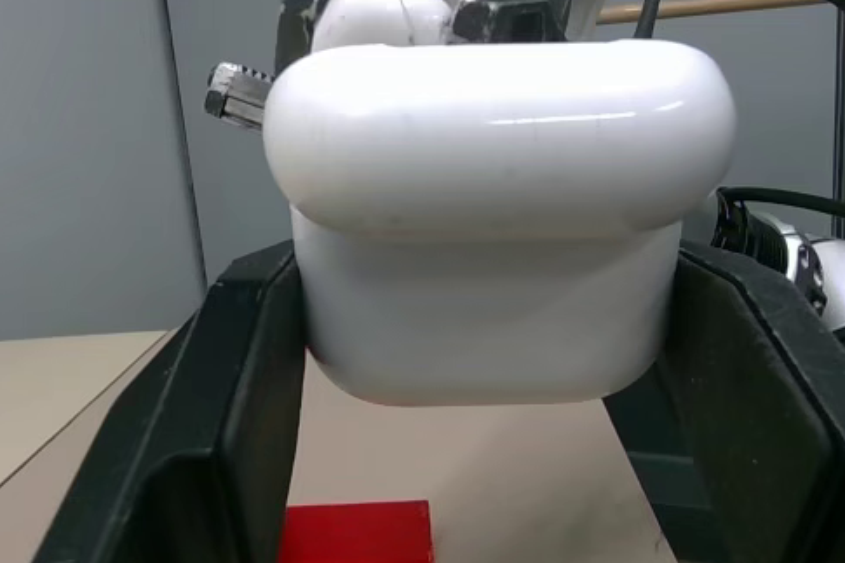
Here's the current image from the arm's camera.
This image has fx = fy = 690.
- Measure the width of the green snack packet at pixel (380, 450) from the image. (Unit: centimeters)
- not visible
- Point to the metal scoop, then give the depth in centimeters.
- not in view
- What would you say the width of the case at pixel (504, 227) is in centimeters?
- roughly 4.5 cm
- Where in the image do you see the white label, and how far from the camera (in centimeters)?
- white label not visible
